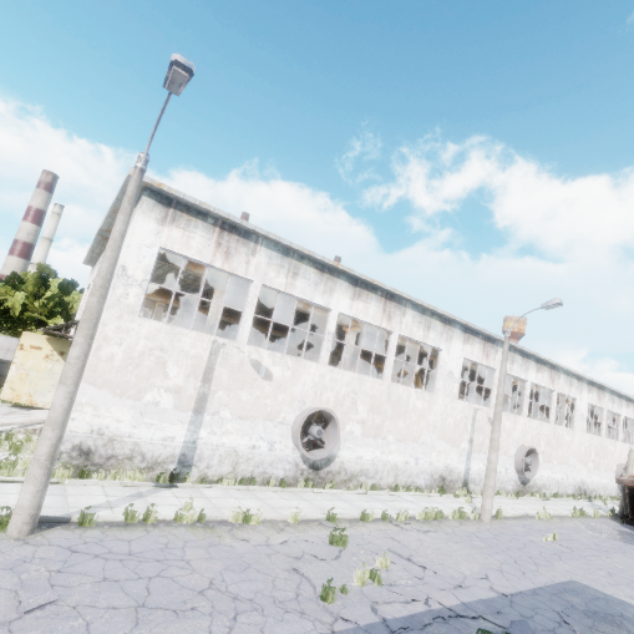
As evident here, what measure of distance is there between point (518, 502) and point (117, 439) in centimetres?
2320

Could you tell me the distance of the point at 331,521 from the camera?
43.3 feet

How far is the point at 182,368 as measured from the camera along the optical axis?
48.9 ft

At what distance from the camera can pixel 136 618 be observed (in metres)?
6.50

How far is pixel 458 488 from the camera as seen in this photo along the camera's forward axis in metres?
23.1

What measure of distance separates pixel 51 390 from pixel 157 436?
12.5 m

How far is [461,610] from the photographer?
851 cm

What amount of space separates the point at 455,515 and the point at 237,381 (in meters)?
11.0

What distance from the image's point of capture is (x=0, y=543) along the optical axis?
814 centimetres

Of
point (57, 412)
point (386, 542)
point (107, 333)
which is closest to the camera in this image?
point (57, 412)

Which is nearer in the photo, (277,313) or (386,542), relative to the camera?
(386,542)

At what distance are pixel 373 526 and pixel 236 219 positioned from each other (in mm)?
12368

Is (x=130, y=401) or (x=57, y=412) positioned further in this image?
(x=130, y=401)

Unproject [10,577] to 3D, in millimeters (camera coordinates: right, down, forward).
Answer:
(-5170, 4425, 7069)

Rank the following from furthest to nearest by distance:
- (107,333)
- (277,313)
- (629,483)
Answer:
(277,313) → (629,483) → (107,333)

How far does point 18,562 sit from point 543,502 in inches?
1142

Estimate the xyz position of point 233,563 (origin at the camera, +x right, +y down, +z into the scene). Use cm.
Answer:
(-184, 552, 899)

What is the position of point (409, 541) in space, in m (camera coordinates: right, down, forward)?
(3.01, 7.26, 12.63)

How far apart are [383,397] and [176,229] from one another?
1238cm

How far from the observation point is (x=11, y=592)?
6.66 meters

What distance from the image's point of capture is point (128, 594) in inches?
280

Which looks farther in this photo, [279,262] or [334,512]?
[279,262]

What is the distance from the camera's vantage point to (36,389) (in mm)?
23028
